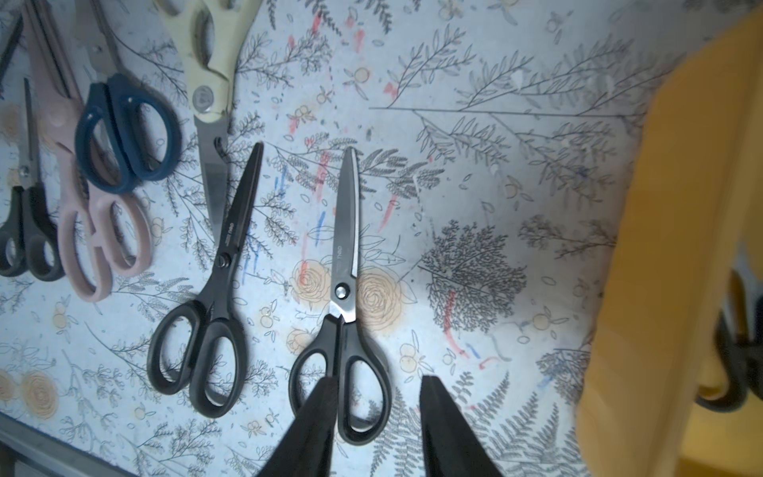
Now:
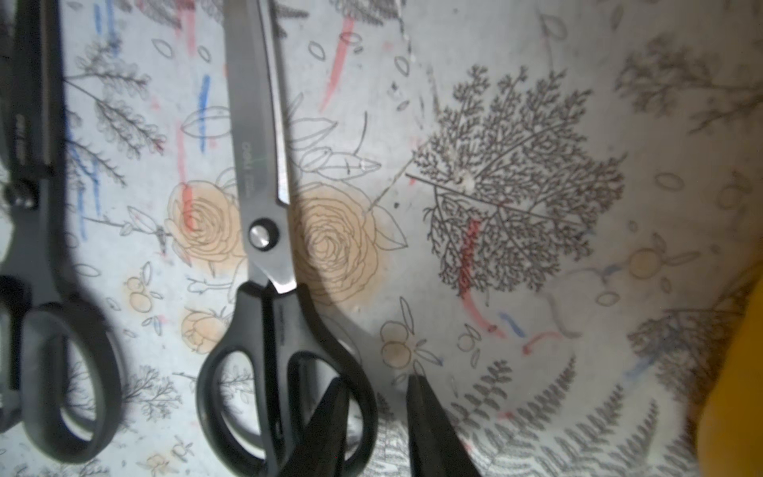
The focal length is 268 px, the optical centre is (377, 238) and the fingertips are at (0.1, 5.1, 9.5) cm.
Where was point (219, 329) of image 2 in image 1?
[308, 340]
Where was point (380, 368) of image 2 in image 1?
[398, 371]
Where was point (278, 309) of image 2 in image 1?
[345, 331]
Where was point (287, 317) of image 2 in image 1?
[349, 335]
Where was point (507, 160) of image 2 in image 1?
[468, 263]
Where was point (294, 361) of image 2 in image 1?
[350, 360]
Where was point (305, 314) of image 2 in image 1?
[358, 335]
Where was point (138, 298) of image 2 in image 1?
[265, 319]
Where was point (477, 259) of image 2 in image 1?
[453, 312]
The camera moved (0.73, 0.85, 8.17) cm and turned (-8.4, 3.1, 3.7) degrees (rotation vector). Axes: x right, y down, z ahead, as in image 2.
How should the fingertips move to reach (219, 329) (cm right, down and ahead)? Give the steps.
In image 1: (308, 340)
Lens distortion: small
Without the rotation = (308, 340) rotated by (8.4, -3.1, -3.7) degrees = (301, 303)
Disparity in x = 301 − 219 = 82 px
Pixels from centre = 301 − 377 = -76 px
Depth = (focal length × move right − pixels from centre × move ahead) / disparity = (268 × 0.73 − (-76) × 8.17) / 82 = (195.64 − (-620.92)) / 82 = 816.56 / 82 = 10.0 cm
Right of the camera ≈ -5.9 cm
Down from the camera ≈ 3.2 cm
From the fingertips = (right, down, depth) − fingertips = (-5.9, 3.2, 10.0) − (0.1, 5.1, 9.5) = (-6.0, -1.9, 0.5) cm
Between the fingers? no
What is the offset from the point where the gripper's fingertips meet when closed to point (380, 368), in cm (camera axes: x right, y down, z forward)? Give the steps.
In image 1: (398, 371)
Lens distortion: small, but non-square pixels can throw off triangulation
Depth by eye ≈ 9.6 cm
Right of the camera ≈ 0.1 cm
Down from the camera ≈ 4.3 cm
From the fingertips = (right, down, depth) − fingertips = (0.1, 4.3, 9.6) − (0.1, 5.1, 9.5) = (0.0, -0.8, 0.1) cm
Between the fingers? yes
